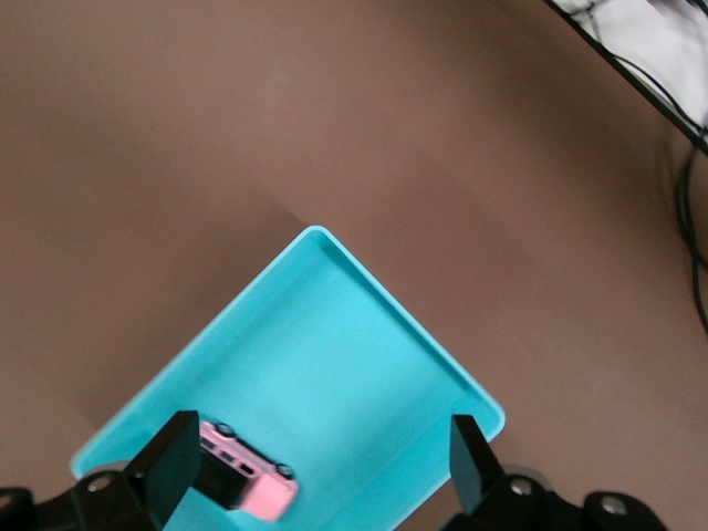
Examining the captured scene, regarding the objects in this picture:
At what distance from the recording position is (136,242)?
47.6 cm

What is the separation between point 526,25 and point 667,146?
199mm

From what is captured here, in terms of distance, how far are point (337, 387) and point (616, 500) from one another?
0.384m

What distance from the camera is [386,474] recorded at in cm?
44.5

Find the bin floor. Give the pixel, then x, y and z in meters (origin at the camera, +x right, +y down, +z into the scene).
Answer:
[333, 331], at (-0.025, 0.069, 0.462)

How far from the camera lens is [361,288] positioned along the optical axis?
1.506ft

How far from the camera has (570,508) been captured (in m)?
0.104

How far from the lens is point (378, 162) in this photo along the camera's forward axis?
0.465 metres

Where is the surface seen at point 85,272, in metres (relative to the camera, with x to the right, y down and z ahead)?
(-0.306, 0.006, 0.479)

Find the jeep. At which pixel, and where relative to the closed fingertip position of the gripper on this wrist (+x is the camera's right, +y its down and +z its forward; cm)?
(249, 477), offset (-9.6, 15.0, 26.1)

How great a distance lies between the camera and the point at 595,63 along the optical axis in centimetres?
45.4

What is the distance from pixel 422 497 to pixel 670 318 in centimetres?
33.1

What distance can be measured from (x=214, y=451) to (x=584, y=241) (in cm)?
44.3

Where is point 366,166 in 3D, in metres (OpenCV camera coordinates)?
(0.011, -0.109, 0.465)

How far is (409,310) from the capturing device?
465 millimetres

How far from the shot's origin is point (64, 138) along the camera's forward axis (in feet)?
1.571
